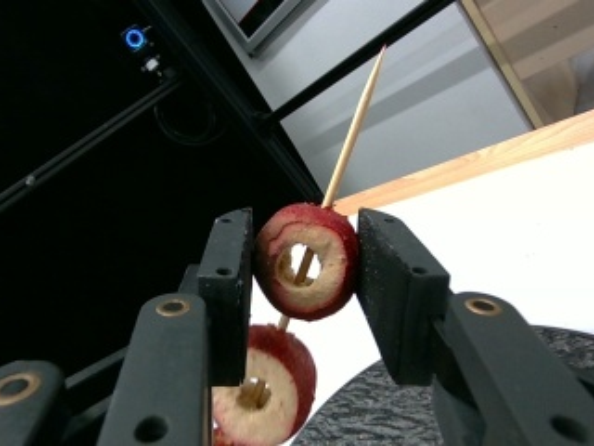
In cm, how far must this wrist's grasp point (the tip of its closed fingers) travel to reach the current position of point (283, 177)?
150.0

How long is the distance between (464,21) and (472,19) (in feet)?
0.070

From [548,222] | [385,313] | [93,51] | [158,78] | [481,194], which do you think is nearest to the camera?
[385,313]

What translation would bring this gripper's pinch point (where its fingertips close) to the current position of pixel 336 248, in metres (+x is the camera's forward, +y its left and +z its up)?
(-0.009, -0.008, 0.000)

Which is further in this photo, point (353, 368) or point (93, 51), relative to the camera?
point (93, 51)

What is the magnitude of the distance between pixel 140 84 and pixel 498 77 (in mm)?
1203

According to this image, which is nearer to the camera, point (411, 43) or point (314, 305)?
point (314, 305)

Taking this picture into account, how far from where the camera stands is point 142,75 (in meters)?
1.405

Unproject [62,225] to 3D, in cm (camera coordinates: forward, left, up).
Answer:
(113.7, 68.7, -0.8)

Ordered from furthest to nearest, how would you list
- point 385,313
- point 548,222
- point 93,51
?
1. point 93,51
2. point 548,222
3. point 385,313

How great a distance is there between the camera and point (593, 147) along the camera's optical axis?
30.9cm

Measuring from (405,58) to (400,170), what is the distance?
43.4cm

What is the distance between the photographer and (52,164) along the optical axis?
1.125 m

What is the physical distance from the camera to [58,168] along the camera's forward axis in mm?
1130

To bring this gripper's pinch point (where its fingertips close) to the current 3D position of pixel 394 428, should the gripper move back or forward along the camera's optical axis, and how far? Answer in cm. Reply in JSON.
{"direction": "forward", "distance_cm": 9.5}

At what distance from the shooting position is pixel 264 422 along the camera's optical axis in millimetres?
102

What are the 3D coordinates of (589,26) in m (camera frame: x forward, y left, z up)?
(1.203, -0.839, 0.564)

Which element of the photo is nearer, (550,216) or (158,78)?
(550,216)

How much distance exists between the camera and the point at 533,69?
4.290 feet

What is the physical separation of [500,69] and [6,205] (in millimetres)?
1522

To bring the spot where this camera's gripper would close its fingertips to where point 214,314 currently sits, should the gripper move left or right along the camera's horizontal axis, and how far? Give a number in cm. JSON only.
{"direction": "left", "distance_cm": 1.8}

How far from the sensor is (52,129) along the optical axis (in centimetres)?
116.9

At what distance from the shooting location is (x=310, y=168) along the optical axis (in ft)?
6.134

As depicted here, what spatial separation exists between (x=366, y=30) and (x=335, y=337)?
1362 millimetres

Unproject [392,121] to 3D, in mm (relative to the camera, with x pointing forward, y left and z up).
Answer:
(1568, -364, 388)

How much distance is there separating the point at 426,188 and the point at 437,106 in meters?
1.121

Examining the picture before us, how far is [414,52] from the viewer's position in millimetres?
1397
